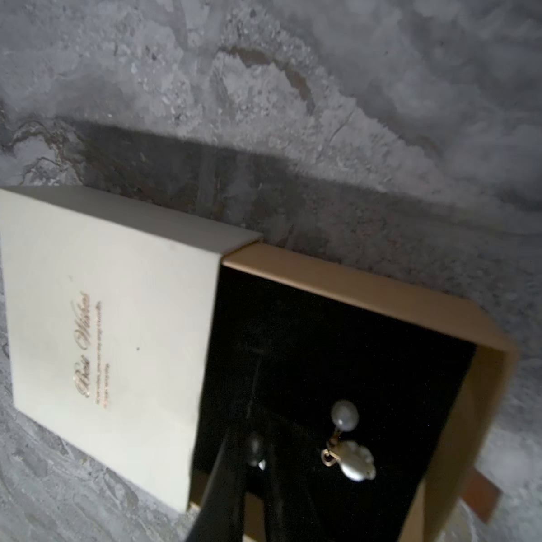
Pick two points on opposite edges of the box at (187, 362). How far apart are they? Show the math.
True size ≈ 16.0 cm
Endpoints: (7, 315), (482, 441)
Size in the image = √((482 - 7)² + (441 - 315)²) = 491 px
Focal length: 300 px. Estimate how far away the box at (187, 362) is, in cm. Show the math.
Distance = focal length × true size / size in the image = 300 × 16.0 / 491 = 9.8 cm
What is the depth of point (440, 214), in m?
0.092
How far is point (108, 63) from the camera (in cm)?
12.2
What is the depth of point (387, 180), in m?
0.095
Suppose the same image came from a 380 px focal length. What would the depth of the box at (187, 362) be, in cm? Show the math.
Distance = focal length × true size / size in the image = 380 × 16.0 / 491 = 12.4 cm
